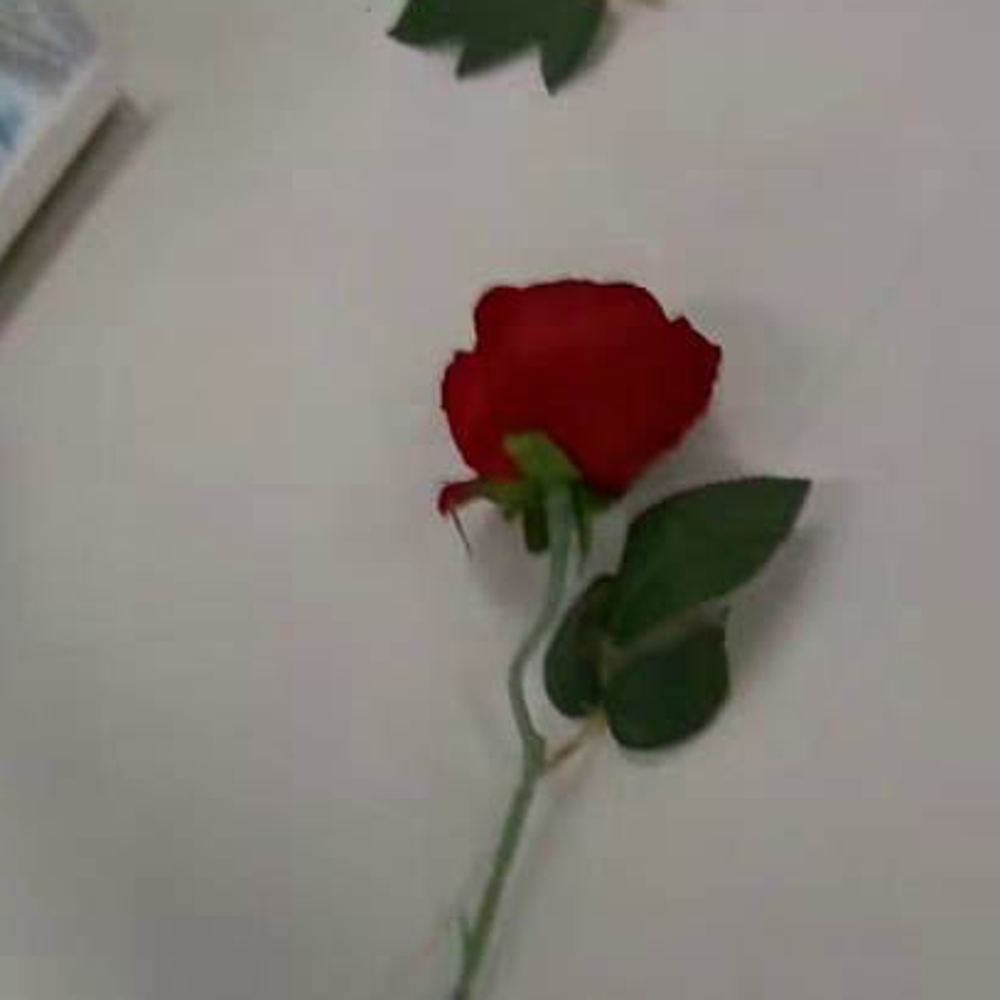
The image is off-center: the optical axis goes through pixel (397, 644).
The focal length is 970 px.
Q1. Camera-frame coordinates of the dark leaf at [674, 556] (x forward, y left, z up), in inches?
A1. (11.1, -3.2, 1.0)

Q2. What is the 3D position of the red rose bloom relative to the camera, given as x, y, z in inches with axes x forward, y left, z up?
A2. (11.0, -2.4, 3.0)

